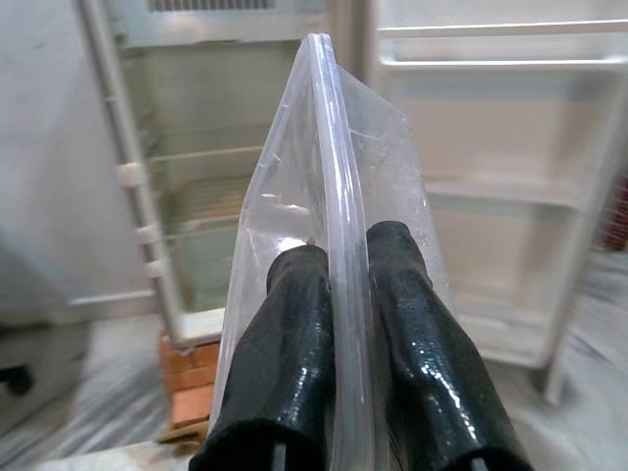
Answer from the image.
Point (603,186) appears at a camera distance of 25 inches.
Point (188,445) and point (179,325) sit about 11 inches from each other.
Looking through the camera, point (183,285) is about 37 inches away.
